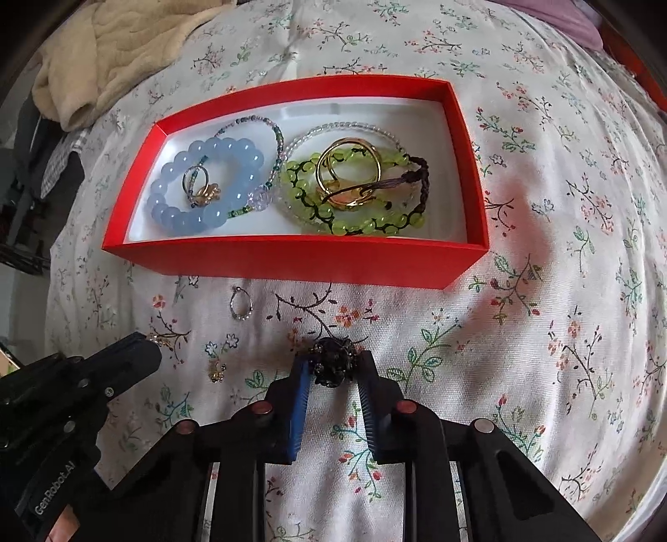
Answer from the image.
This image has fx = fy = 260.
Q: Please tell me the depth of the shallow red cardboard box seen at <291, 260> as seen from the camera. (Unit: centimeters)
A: approximately 10.8 centimeters
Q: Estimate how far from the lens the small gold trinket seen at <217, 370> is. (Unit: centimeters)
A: approximately 14.3 centimeters
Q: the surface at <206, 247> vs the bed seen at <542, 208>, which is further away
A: the bed seen at <542, 208>
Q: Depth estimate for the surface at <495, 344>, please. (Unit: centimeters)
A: approximately 11.6 centimeters
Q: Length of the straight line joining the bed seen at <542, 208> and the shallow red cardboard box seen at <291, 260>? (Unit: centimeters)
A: approximately 16.1 centimeters
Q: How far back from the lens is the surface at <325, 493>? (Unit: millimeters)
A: approximately 111 millimeters
